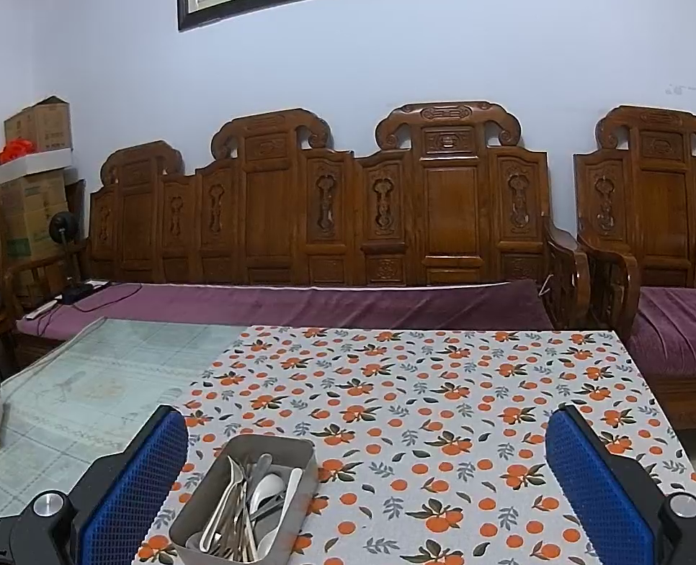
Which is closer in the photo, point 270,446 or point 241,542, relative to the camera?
point 241,542

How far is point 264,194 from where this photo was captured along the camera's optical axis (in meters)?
1.722

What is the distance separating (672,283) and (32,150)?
291.3cm

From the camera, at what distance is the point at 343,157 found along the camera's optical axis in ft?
5.324

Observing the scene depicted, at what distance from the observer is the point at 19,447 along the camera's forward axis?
0.609 m

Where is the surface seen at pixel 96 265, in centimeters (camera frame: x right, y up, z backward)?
(-129.0, 8.8, -201.4)

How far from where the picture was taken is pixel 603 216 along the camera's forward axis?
137.1 cm

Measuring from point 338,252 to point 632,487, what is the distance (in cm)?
158.3

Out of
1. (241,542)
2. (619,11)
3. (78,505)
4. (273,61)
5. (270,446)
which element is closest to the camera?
(78,505)

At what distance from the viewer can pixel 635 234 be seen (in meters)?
1.334

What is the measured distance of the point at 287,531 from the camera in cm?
42.8

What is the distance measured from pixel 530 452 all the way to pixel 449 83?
133.9 cm

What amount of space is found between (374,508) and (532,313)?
911 mm

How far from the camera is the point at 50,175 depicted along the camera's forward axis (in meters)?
1.846

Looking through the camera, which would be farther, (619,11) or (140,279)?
(140,279)

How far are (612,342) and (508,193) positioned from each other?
792mm

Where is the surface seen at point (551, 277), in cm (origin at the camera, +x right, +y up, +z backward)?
(62.6, 1.7, -126.9)

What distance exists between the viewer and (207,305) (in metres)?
1.529

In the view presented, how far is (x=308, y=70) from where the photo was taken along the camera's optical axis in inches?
62.86

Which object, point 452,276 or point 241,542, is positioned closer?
point 241,542

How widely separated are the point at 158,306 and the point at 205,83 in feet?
3.170

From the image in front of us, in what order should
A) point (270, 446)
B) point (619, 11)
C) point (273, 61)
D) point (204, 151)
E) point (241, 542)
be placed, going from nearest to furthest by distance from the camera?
point (241, 542)
point (270, 446)
point (619, 11)
point (273, 61)
point (204, 151)

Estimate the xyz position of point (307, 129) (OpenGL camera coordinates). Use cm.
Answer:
(-16.0, 58.8, -164.0)
